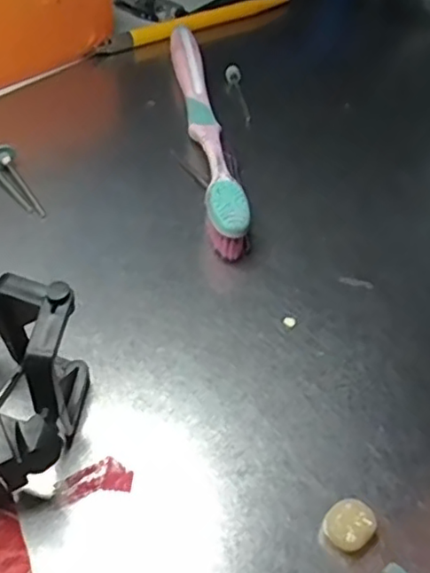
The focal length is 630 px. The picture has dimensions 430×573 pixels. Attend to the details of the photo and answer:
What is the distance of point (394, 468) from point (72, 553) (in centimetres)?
8.9

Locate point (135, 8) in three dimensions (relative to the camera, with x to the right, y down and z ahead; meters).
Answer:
(-0.049, -0.170, 0.383)

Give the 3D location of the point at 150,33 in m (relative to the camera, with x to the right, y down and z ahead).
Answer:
(-0.036, -0.141, 0.348)

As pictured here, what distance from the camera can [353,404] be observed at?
191 millimetres

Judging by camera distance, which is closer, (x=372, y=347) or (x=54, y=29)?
(x=372, y=347)

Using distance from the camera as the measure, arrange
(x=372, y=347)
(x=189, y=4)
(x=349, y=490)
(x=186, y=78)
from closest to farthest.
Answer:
(x=349, y=490)
(x=372, y=347)
(x=186, y=78)
(x=189, y=4)

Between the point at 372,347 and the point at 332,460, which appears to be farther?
the point at 372,347

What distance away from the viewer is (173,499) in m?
0.165

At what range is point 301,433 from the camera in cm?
18.2

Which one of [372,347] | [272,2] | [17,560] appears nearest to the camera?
[17,560]

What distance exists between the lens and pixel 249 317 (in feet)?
0.693

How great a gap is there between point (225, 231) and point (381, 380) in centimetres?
7.1

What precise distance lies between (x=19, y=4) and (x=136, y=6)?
4.12 inches

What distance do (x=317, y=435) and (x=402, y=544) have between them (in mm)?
35

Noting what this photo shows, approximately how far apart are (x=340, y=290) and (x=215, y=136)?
0.088 metres

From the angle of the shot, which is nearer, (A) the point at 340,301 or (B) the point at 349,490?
(B) the point at 349,490

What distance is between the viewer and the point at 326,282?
0.225 meters

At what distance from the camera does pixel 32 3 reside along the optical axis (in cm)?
30.1

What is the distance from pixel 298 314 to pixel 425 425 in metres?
0.052

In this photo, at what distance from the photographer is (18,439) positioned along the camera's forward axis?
0.472ft

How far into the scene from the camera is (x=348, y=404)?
0.626 ft

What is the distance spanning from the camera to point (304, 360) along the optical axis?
200 millimetres

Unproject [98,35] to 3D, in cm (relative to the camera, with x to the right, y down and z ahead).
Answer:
(-6.4, -13.7, 34.1)
